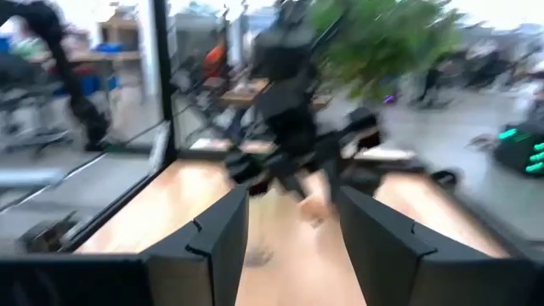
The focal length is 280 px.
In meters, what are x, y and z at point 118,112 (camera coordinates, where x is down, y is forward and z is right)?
(-0.610, 4.345, -2.413)

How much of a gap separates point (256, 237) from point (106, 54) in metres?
4.477

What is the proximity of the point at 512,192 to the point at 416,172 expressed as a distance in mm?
2541

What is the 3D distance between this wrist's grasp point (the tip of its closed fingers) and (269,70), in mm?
224

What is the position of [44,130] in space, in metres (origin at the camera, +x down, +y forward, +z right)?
(-0.238, 3.151, -2.611)

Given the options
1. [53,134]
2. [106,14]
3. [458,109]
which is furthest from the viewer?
[458,109]

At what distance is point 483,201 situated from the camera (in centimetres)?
232.3

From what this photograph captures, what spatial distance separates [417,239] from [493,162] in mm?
3998

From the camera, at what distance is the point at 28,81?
114.83 inches

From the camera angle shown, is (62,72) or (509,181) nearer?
(62,72)

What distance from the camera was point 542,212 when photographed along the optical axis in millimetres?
2175

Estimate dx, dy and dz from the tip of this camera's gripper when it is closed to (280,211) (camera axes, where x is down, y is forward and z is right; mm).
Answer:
(102, 446, 8)

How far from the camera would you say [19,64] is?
286.3cm

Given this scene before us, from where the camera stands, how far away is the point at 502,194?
2452mm

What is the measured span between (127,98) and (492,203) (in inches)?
209.76

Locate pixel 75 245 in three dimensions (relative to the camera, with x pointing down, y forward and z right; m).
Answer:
(0.150, 0.436, -0.312)

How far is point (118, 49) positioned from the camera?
4.283 m

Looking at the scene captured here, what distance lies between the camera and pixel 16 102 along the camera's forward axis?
298.8cm

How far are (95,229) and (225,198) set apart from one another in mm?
504

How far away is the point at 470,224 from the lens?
52.7cm

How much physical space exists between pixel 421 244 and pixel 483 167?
374.8cm

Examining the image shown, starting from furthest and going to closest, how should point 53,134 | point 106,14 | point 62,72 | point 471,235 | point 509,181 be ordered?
point 106,14
point 53,134
point 509,181
point 62,72
point 471,235

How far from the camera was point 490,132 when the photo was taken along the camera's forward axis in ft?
13.376

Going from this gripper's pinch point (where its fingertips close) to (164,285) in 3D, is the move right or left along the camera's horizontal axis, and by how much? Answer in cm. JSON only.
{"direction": "left", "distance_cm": 2.6}

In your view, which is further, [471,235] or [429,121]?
[429,121]

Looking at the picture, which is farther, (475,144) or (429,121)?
(429,121)

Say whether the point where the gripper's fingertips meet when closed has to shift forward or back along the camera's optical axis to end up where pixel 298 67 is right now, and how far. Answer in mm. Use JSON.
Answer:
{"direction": "forward", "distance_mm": 195}
